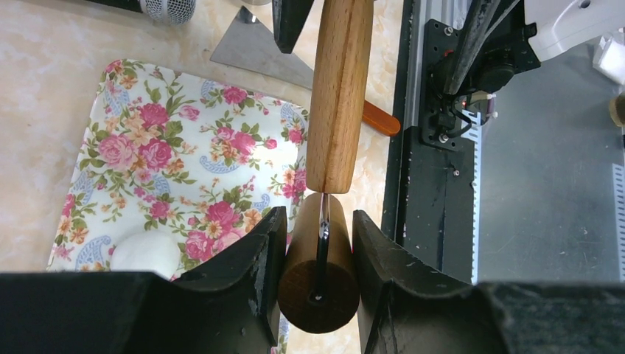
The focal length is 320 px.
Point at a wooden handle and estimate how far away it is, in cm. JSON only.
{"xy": [343, 46], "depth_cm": 13.7}
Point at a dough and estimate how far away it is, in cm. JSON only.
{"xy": [146, 252], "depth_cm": 27.4}
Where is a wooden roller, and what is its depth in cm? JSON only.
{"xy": [318, 317], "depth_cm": 11.3}
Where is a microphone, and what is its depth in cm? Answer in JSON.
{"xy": [168, 15], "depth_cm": 30.8}
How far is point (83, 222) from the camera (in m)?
0.281
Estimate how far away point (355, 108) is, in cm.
14.5
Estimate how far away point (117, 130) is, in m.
0.302
